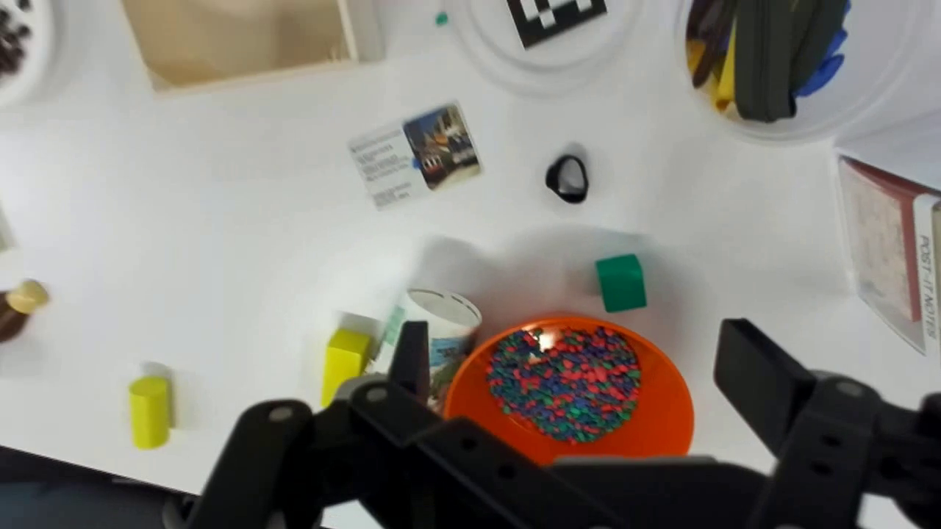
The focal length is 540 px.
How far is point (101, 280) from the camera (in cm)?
46.2
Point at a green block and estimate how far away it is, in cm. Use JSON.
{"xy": [619, 269], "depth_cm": 38.7}
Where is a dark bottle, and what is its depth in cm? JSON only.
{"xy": [27, 298], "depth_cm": 45.8}
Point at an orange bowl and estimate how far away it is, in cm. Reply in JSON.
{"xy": [655, 434], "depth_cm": 42.2}
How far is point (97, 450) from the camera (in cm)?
54.9
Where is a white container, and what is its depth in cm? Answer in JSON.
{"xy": [210, 41], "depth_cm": 36.8}
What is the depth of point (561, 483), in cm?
8.0
